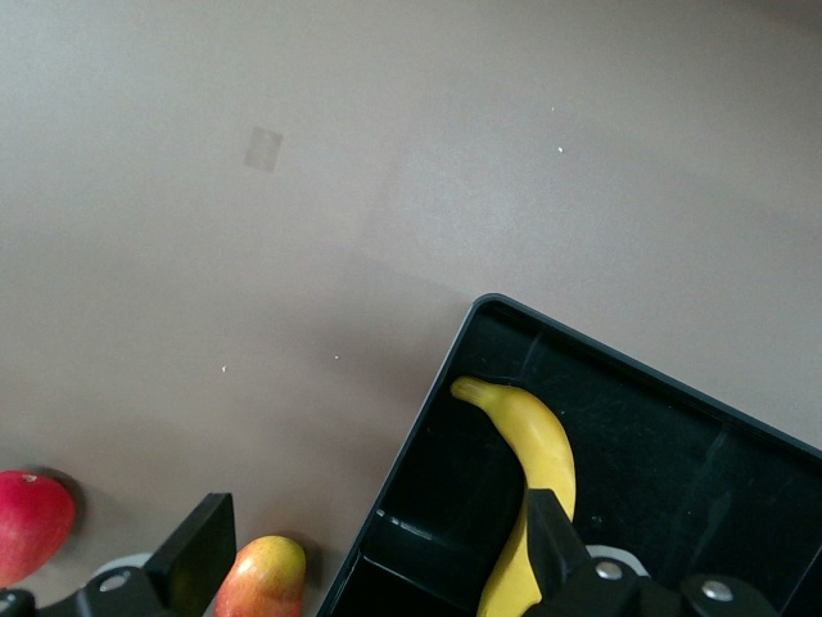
Operator: Which way would a fan aimed from the red fruit at pixel (35, 504) at the banana push the air, right or left as seen by the camera?
Robot: Right.
Operator: If paint floods the photo upward from the bottom, does the apple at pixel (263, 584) stay clear of it longer than the banana?
Robot: No.
Operator: Scanning the image from right to left, is the banana passed before the red fruit at pixel (35, 504)?
Robot: Yes.
Operator: Viewed upside down, would the apple look higher in the photo than the banana?
Robot: Yes.
Operator: Would nudging the apple a little to the left in the camera's view make the gap between the apple and the gripper larger or smaller?
Robot: Larger.
Operator: If someone wants to set a spoon beside the apple on the side opposite the gripper, which side, left or right, in the camera's view should they use?
Robot: Left.
